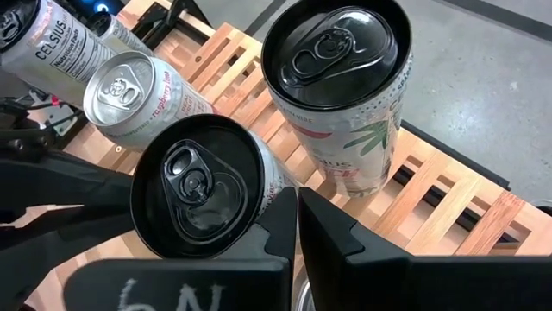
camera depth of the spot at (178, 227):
4 inches
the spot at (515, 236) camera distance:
8 inches
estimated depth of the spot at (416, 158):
9 inches
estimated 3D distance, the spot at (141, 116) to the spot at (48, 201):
3 inches
